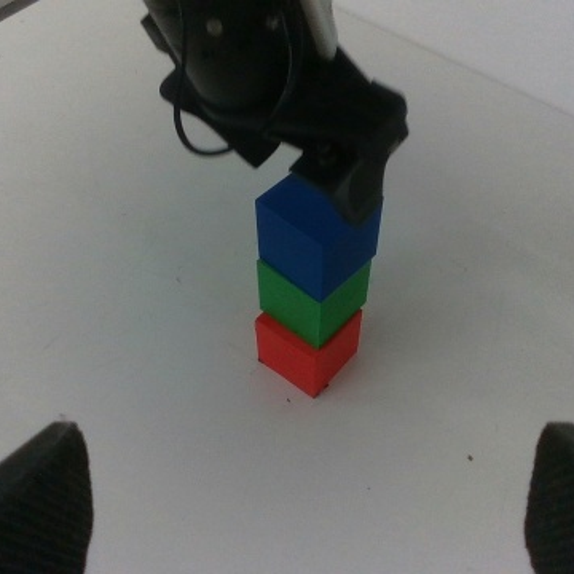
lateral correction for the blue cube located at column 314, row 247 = Right
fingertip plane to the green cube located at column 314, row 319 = 28.3 centimetres
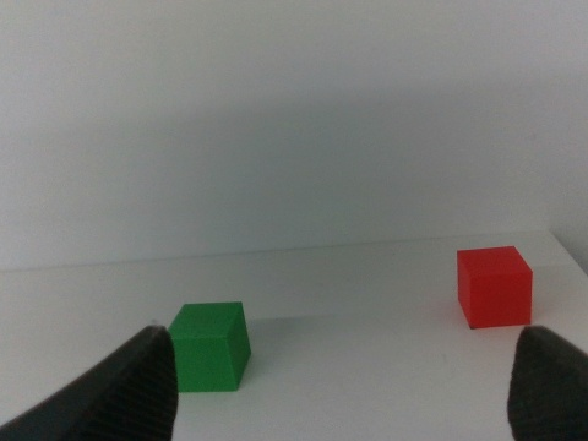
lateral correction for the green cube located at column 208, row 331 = Left
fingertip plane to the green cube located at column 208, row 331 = 25.9 centimetres
